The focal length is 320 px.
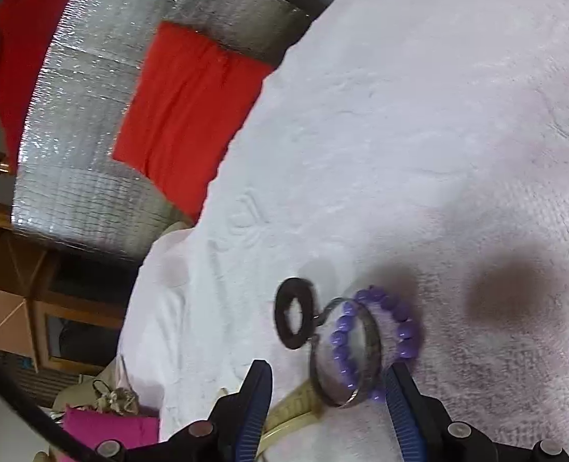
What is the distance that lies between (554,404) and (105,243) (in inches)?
47.01

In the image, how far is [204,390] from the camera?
33.2cm

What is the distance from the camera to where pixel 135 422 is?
602 mm

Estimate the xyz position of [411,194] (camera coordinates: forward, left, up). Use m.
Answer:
(0.168, -0.070, 0.022)

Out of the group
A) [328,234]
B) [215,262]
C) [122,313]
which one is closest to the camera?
[328,234]

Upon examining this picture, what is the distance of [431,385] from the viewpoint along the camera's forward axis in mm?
119

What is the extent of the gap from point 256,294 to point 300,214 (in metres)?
0.08

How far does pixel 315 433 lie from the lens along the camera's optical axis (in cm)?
16.6

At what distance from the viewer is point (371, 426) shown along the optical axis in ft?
0.45

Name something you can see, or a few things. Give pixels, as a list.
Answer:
- metal bangle (343, 359)
- black ring (296, 312)
- purple bead bracelet (396, 318)

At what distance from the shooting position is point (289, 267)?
0.24 metres

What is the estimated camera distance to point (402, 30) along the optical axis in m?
0.22

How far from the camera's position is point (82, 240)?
0.96m

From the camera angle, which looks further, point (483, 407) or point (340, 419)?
point (340, 419)

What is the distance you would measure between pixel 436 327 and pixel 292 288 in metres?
0.10

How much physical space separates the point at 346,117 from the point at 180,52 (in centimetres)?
61.4

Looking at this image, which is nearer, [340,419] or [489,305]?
[489,305]

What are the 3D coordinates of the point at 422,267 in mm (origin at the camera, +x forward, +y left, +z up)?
(147, -69, -17)
